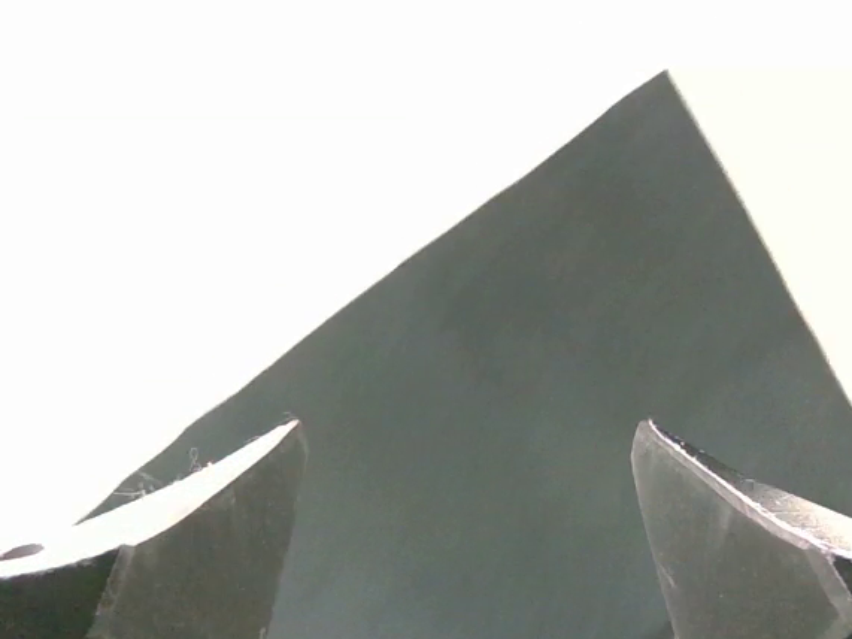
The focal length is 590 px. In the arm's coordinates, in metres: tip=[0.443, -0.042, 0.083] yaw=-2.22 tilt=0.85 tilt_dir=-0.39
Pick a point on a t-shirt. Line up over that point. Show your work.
T-shirt: at (597, 299)
Spot straight below the gripper: (520, 405)
Error right in the picture ≈ 0.028 m
Error up in the picture ≈ 0.039 m
Picture right, in the arm's axes = (cos(yaw), sin(yaw)) = (cos(-2.22), sin(-2.22)) = (-0.605, -0.797)
Picture up, in the arm's axes = (-sin(yaw), cos(yaw)) = (0.797, -0.605)
Move = error right · picture right + error up · picture up = 0.028 · (-0.605, -0.797) + 0.039 · (0.797, -0.605) = (0.014, -0.046) m
Target = tip + move = (0.443, -0.042) + (0.014, -0.046) = (0.457, -0.088) m
Distance to move = √(0.014² + (-0.046)²) = 0.048 m
Lined up already (within 0.02 m)? 0.048 ≥ 0.02, so no
